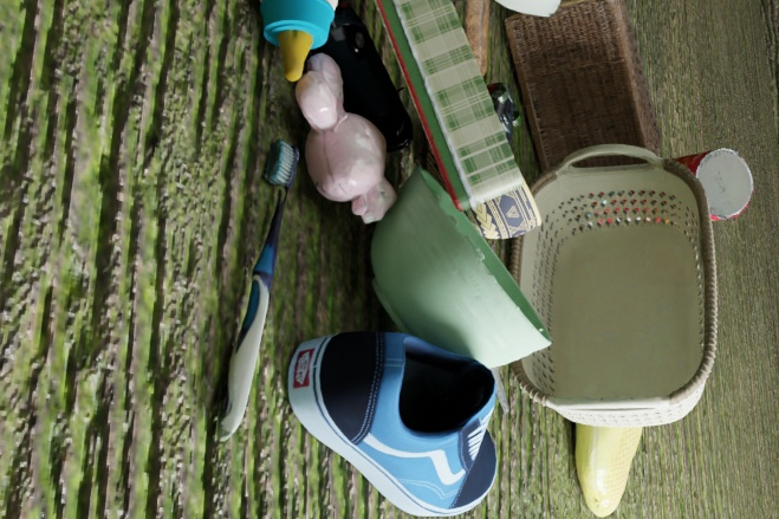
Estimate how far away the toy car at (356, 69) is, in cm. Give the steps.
Edges: (334, 16), (409, 146)
Real span across the line of sight ≈ 10.2 cm
Apparent span = √((409 − 334)² + (146 − 16)²) = 150 px
Focal length ≈ 1080 px
Distance = focal length × real span ÷ apparent span = 1080 × 10.2 ÷ 150 = 73.4 cm
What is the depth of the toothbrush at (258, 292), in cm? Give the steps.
Edges: (287, 141), (228, 438)
Real span across the line of sight ≈ 17.3 cm
Apparent span = √((287 − 228)² + (438 − 141)²) = 303 px
Distance = focal length × real span ÷ apparent span = 1080 × 17.3 ÷ 303 = 61.7 cm
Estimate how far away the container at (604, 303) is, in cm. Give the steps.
Edges: (614, 143), (614, 428)
Real span across the line of sight ≈ 26.0 cm
Apparent span = 428 − 143 = 285 px
Distance = focal length × real span ÷ apparent span = 1080 × 26.0 ÷ 285 = 98.5 cm
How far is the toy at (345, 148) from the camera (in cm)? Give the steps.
Edges: (327, 54), (360, 218)
Real span across the line of sight ≈ 10.8 cm
Apparent span = √((360 − 327)² + (218 − 54)²) = 167 px
Distance = focal length × real span ÷ apparent span = 1080 × 10.8 ÷ 167 = 69.8 cm
